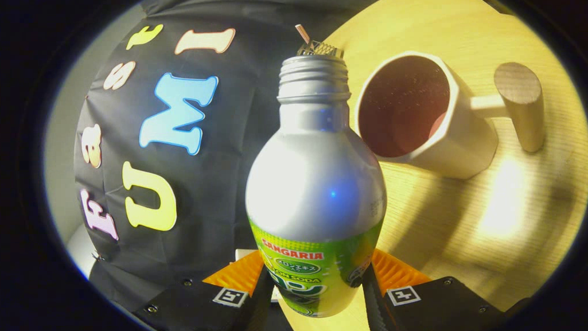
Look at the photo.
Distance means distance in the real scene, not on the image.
The segment joining the spot at pixel (197, 190) and the spot at pixel (393, 208) has a length of sixty-three centimetres.
The segment joining the spot at pixel (229, 256) and the spot at pixel (405, 173) has a length of seventy-four centimetres.
The segment joining the spot at pixel (318, 313) and the spot at pixel (364, 210) has a length of twelve centimetres.
The picture puts the spot at pixel (405, 173) at a depth of twenty-one centimetres.
Along the camera's viewing axis, the spot at pixel (197, 190) is sixty-two centimetres out.
Weighing the spot at pixel (284, 182) against the spot at pixel (229, 256) for camera distance, the nearer is the spot at pixel (284, 182).
